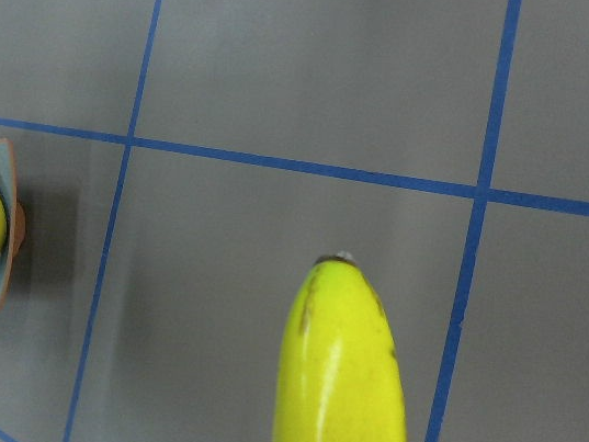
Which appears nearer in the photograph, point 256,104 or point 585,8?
point 585,8

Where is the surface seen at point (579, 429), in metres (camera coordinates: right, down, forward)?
(0.198, 0.145, 0.356)

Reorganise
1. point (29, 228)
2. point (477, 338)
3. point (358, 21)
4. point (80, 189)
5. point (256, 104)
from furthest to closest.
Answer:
point (29, 228) → point (80, 189) → point (256, 104) → point (358, 21) → point (477, 338)

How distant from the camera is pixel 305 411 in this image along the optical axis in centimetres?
14.3

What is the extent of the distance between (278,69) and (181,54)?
0.441 feet

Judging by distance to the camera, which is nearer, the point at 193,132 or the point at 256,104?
the point at 256,104

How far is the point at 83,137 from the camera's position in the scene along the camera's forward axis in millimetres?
636

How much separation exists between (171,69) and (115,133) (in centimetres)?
10.8

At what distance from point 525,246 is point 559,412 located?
11.9cm

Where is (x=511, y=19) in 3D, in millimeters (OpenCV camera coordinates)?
(173, -161, 397)

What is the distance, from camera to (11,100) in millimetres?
720

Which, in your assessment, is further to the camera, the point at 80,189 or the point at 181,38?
the point at 80,189

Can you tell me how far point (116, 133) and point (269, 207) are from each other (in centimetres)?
24.0

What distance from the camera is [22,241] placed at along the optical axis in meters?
0.676

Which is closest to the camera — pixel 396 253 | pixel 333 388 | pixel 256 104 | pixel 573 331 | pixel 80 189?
pixel 333 388

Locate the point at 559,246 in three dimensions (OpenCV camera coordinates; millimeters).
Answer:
(194, 18, 370)

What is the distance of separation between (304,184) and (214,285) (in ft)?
0.464

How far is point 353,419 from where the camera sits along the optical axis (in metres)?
0.143

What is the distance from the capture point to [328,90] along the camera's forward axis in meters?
0.472

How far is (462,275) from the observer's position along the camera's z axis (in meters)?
0.402

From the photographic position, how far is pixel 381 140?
443 millimetres

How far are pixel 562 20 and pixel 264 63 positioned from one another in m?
0.268

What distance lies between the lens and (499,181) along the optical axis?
1.290ft
